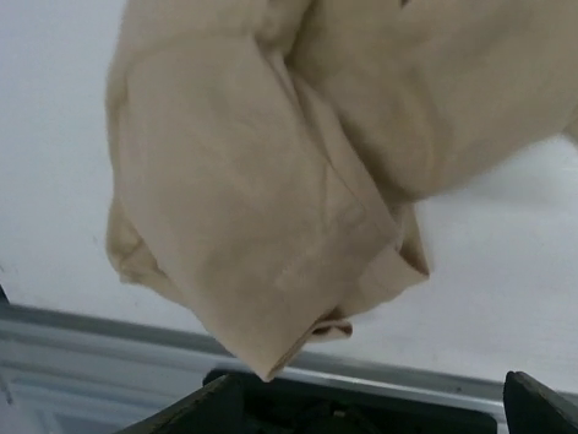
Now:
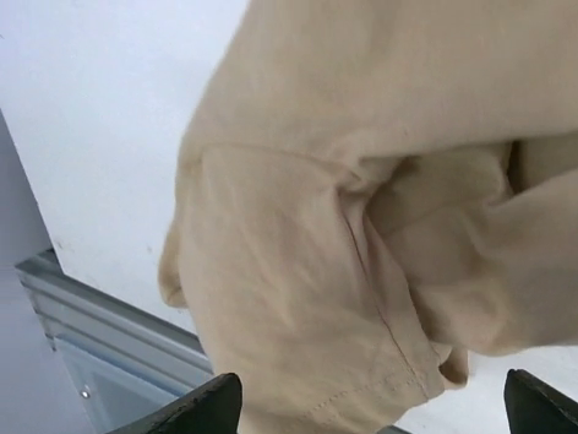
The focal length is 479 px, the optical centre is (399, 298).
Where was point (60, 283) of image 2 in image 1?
[7, 315]
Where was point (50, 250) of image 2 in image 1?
out of view
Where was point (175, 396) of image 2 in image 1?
[148, 409]
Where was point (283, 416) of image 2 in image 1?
[247, 286]
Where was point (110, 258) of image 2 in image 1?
[57, 265]
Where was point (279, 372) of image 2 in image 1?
[235, 238]
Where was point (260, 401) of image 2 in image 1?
[221, 277]
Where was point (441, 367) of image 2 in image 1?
[400, 251]
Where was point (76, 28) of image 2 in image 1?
out of view
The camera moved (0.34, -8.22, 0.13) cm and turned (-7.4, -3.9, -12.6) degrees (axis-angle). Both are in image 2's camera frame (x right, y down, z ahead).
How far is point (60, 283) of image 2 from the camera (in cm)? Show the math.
Same point in image 1: (7, 315)
Lens distortion: too large to triangulate
Depth ≈ 36.1 cm
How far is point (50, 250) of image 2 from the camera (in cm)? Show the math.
Same point in image 1: out of view, so can't triangulate
Depth ≈ 37.1 cm
